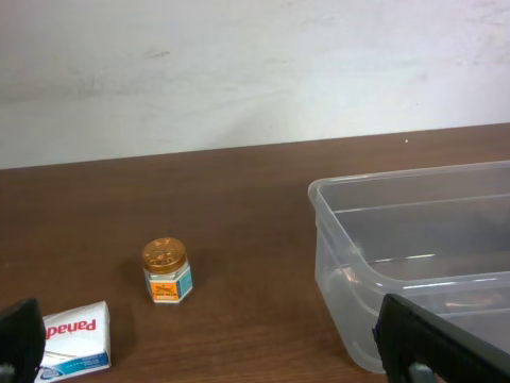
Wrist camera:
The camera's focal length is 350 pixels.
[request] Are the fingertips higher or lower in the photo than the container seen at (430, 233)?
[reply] lower
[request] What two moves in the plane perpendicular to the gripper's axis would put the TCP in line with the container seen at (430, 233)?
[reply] 0.206 metres to the right, then 0.105 metres down
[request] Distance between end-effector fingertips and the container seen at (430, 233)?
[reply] 0.308 metres
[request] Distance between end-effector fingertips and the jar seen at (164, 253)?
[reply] 0.209 metres
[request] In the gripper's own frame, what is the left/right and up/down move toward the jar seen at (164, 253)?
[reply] 0.043 metres to the left, then 0.107 metres down
